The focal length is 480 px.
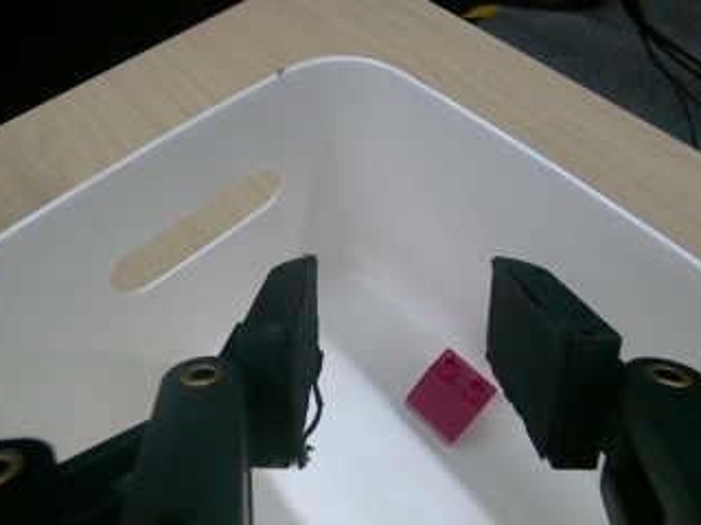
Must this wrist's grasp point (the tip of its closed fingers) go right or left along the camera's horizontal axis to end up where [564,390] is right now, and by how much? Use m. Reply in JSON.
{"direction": "right", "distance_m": 0.020}

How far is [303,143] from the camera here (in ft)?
0.696

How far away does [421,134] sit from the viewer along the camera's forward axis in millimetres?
189

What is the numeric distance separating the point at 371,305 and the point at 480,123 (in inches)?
5.82

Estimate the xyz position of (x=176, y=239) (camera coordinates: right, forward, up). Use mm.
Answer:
(-118, 328, 16)

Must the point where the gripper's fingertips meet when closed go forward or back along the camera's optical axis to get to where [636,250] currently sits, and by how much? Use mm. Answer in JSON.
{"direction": "forward", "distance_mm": 32}

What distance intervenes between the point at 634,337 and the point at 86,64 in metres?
0.645

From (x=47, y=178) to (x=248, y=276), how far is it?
223 millimetres

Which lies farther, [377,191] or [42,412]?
[377,191]

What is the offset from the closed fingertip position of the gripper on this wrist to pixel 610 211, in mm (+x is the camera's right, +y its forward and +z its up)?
(68, 31, 22)

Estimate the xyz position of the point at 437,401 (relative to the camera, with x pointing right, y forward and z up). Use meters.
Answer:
(0.043, 0.236, -0.069)

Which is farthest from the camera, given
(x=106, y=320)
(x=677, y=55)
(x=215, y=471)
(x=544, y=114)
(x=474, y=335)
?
(x=677, y=55)

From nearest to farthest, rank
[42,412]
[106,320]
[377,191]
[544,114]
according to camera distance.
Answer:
[42,412], [106,320], [377,191], [544,114]

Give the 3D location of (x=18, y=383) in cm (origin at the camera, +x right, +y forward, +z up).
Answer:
(-11.0, 16.0, -4.0)

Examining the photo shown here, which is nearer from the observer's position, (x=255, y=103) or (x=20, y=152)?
(x=255, y=103)

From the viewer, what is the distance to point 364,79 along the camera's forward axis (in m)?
0.189

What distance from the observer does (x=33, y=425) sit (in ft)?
0.524

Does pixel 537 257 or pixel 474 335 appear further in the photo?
pixel 474 335

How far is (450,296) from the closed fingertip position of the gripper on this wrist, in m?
0.149

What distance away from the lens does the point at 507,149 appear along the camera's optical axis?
161 millimetres

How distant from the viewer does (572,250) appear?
165mm

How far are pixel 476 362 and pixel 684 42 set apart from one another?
1.621 metres

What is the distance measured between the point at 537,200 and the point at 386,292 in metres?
0.137

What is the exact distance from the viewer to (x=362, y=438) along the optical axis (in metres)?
0.250

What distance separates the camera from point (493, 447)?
0.799 ft

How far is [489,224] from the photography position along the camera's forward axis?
19.4 centimetres

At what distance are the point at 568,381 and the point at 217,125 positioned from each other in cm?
15.2
